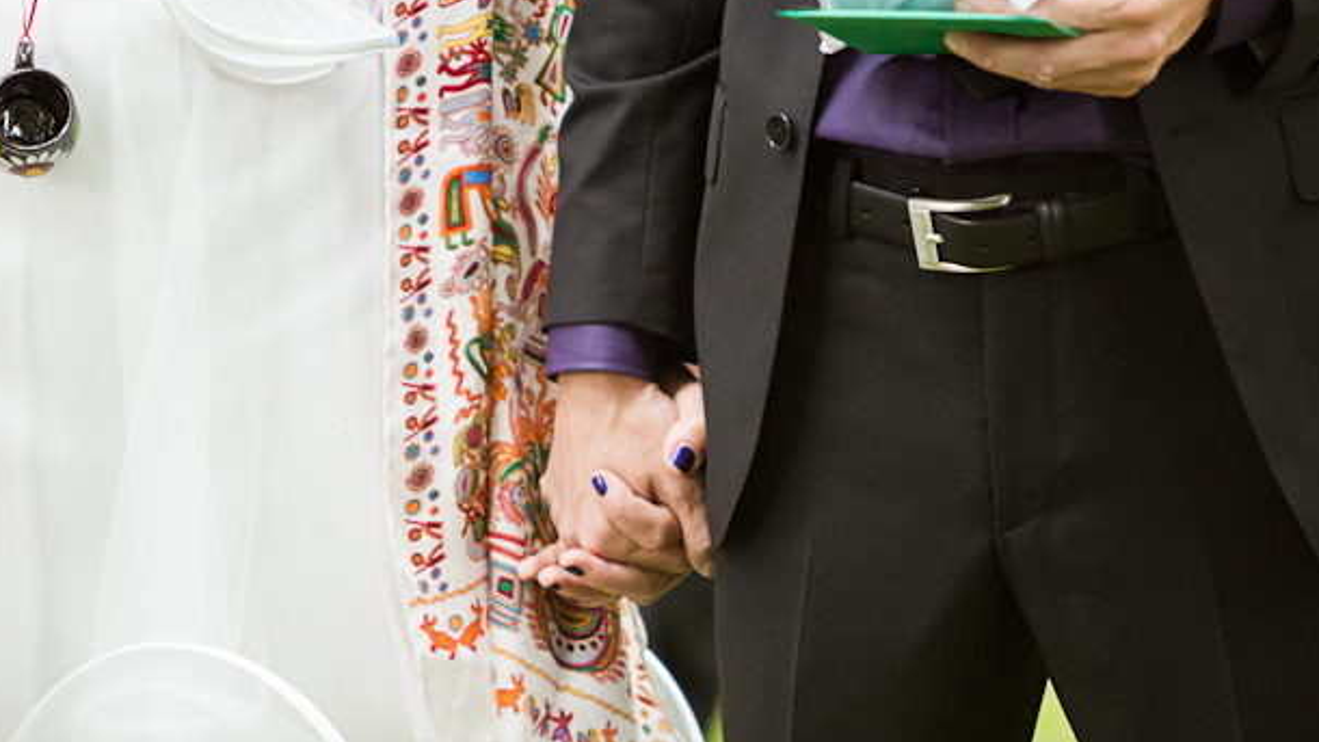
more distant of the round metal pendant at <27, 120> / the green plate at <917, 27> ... The round metal pendant
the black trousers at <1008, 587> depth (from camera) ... 5 ft
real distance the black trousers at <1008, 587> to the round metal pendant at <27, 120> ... 2 ft
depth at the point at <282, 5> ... 5 ft
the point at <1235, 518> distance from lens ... 5 ft
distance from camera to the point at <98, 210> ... 5 ft
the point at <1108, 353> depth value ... 5 ft
